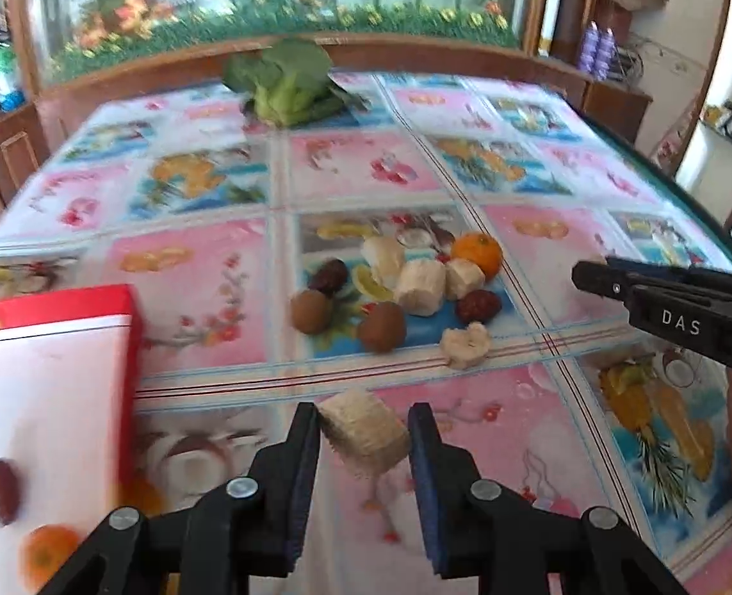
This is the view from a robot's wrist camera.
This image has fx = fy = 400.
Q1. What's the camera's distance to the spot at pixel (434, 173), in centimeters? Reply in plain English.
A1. Looking through the camera, the spot at pixel (434, 173) is about 33.5 cm away.

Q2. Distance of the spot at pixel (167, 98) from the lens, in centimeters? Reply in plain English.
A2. The spot at pixel (167, 98) has a depth from the camera of 49.2 cm.

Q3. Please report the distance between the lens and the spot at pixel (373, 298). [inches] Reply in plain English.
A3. The camera is separated from the spot at pixel (373, 298) by 8.8 in.

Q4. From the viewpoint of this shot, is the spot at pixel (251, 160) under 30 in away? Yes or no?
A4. yes

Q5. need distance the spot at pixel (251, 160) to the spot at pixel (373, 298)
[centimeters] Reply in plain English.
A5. The estimated distance from the spot at pixel (373, 298) to the spot at pixel (251, 160) is 20.4 cm.

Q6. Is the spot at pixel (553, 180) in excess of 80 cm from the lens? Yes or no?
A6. no

